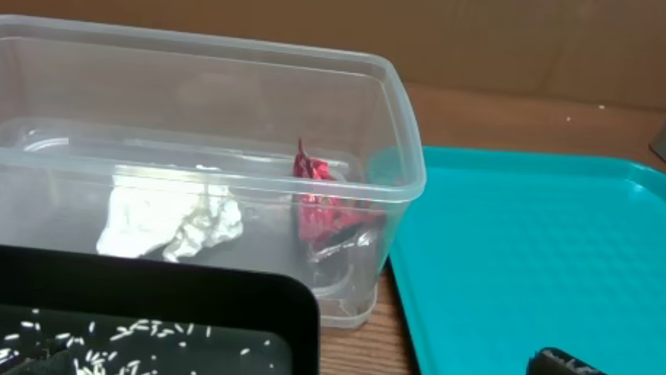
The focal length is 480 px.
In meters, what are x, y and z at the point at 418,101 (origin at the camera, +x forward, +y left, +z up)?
(0.576, -0.102, 0.102)

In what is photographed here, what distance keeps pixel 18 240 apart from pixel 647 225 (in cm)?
48.3

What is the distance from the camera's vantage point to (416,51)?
0.598 metres

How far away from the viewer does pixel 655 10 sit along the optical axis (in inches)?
22.64

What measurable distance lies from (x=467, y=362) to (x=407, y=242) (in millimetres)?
103

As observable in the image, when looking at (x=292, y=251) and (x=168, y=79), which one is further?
(x=168, y=79)

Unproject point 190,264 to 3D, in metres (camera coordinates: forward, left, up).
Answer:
(0.250, 0.077, -0.042)

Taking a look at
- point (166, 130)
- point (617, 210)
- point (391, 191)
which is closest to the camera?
point (391, 191)

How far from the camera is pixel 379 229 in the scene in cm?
25.1

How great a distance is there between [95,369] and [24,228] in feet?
0.290

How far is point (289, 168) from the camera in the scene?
1.340 feet

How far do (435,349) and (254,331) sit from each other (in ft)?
0.362

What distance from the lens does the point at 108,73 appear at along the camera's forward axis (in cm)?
37.5

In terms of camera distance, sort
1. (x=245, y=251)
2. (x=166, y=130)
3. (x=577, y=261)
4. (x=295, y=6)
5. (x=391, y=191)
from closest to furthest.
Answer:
(x=391, y=191) → (x=245, y=251) → (x=577, y=261) → (x=166, y=130) → (x=295, y=6)

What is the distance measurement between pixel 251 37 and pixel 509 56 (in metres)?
0.321

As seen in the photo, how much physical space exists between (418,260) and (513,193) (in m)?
0.140

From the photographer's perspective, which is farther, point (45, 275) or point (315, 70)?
point (315, 70)

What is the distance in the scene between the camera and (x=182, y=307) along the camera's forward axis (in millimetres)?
266

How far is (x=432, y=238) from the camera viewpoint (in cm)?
37.2

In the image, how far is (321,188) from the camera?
231 mm

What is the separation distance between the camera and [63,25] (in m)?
0.356

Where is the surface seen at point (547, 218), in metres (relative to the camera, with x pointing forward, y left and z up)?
(0.415, -0.183, -0.026)

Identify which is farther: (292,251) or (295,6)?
(295,6)
